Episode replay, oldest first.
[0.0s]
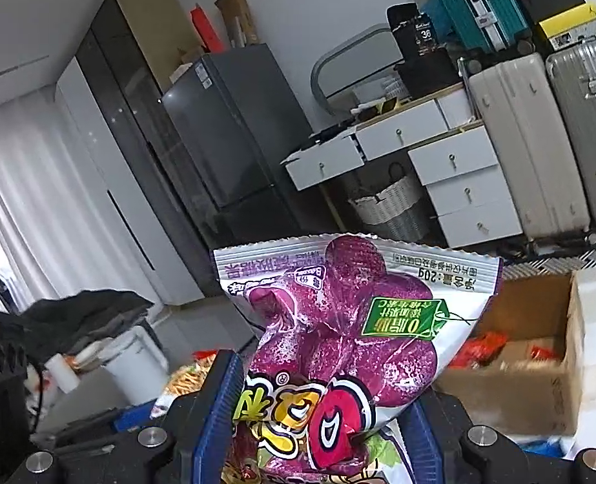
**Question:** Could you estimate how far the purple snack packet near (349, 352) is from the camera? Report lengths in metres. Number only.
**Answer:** 0.10

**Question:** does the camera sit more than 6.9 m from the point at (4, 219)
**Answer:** no

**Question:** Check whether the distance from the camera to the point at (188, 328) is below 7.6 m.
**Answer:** yes

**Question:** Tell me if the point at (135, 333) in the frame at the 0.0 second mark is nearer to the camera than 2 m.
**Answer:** yes

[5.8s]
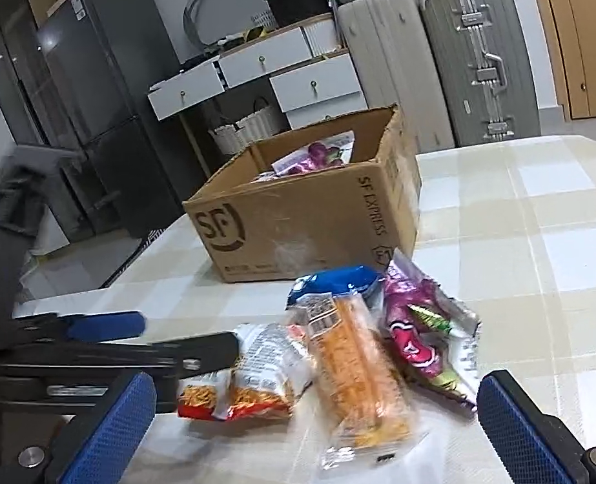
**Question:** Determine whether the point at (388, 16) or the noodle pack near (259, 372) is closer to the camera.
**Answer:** noodle pack near (259, 372)

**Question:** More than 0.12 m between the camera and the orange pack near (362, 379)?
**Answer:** yes

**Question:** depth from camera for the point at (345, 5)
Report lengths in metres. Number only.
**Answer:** 1.40

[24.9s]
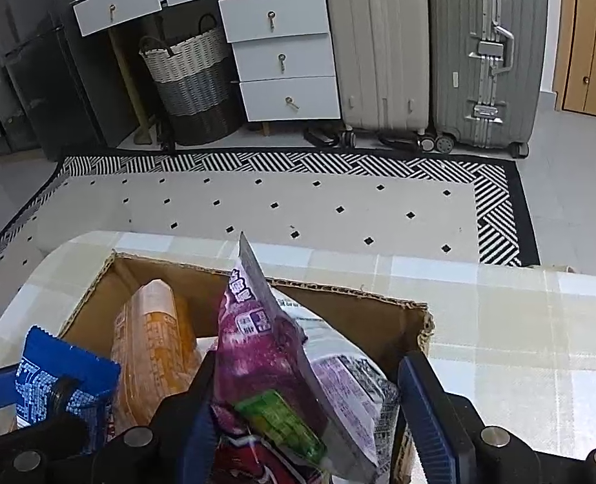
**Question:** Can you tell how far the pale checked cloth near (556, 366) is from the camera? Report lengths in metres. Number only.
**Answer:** 0.23

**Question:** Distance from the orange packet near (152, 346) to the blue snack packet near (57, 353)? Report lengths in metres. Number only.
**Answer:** 0.05

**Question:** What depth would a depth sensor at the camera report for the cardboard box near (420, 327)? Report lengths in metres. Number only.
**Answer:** 0.16

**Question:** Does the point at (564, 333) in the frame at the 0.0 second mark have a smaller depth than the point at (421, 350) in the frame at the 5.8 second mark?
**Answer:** no

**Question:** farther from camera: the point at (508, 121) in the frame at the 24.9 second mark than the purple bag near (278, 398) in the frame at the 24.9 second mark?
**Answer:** yes

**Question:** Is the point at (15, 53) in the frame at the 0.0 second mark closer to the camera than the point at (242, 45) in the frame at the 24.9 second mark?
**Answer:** no

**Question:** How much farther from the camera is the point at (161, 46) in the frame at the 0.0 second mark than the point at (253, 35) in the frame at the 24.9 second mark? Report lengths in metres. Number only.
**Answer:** 1.23

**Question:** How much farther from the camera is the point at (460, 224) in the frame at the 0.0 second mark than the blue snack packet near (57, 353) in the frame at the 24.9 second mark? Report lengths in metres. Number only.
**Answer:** 1.63

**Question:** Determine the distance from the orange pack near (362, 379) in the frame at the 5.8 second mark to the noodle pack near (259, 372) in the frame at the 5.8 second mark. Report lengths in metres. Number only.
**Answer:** 0.06

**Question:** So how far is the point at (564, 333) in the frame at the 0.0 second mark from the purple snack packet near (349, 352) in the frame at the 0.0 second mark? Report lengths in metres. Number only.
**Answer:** 0.49

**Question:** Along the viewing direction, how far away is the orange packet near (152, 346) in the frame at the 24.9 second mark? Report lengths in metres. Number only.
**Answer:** 0.16

